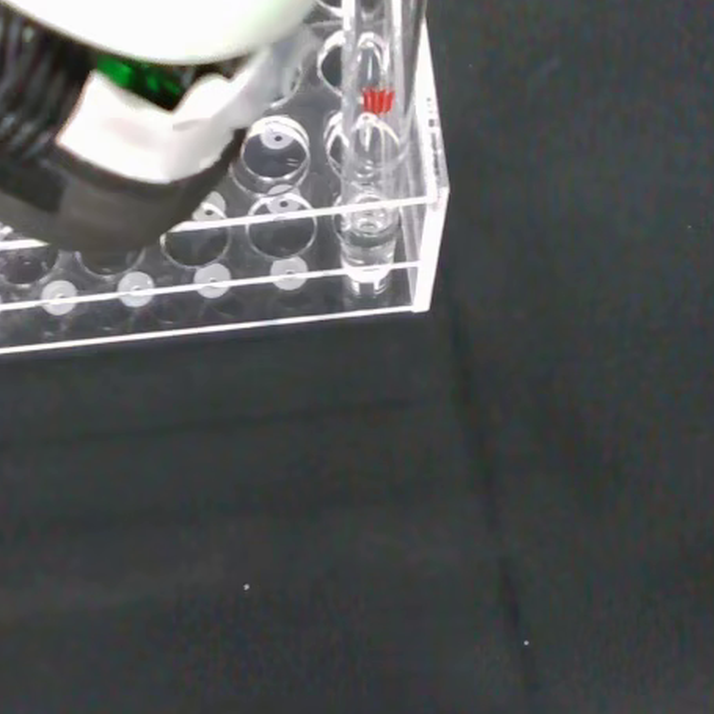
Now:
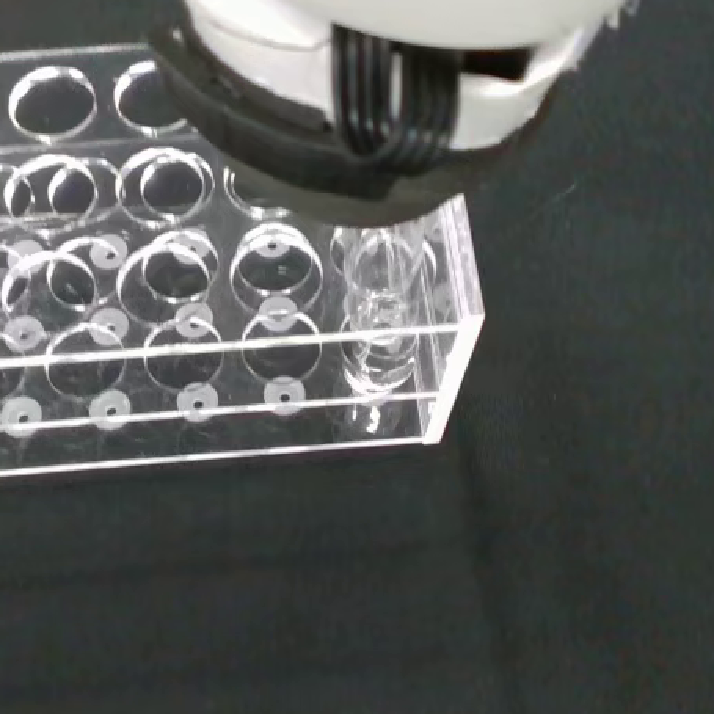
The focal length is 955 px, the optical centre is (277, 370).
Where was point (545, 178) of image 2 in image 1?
[526, 56]
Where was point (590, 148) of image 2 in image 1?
[570, 25]
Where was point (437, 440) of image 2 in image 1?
[425, 308]
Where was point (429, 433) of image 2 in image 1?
[417, 302]
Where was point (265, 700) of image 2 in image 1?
[281, 527]
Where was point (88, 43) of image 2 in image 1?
out of view
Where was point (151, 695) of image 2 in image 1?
[186, 526]
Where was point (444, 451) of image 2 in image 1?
[433, 315]
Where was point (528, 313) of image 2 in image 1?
[509, 185]
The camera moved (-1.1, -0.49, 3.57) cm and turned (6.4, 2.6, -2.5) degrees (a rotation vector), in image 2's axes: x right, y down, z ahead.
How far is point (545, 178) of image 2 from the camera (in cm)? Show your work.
Match in image 1: (526, 56)
Lens distortion: small
With the camera's turn undone = (526, 56) rotated by (-6.4, -2.6, 2.5) degrees = (484, 183)
Shift in x = 484 - 545 = -61 px
Pixels from centre = 484 - 277 = 207 px
Depth = (focal length * move right - pixels from centre * move ahead) / shift = (955 * (-1.1) - 207 * 3.57) / (-61) = (-1050.5 - 738.99) / (-61) = -1789.49 / (-61) = 29.3 cm
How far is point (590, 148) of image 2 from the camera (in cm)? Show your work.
Match in image 1: (570, 25)
Lens distortion: small
With the camera's turn undone = (570, 25) rotated by (-6.4, -2.6, 2.5) degrees = (526, 156)
Shift in x = 526 - 590 = -64 px
Pixels from centre = 526 - 277 = 249 px
Depth = (focal length * move right - pixels from centre * move ahead) / shift = (955 * (-1.1) - 249 * 3.57) / (-64) = (-1050.5 - 888.93) / (-64) = -1939.43 / (-64) = 30.3 cm
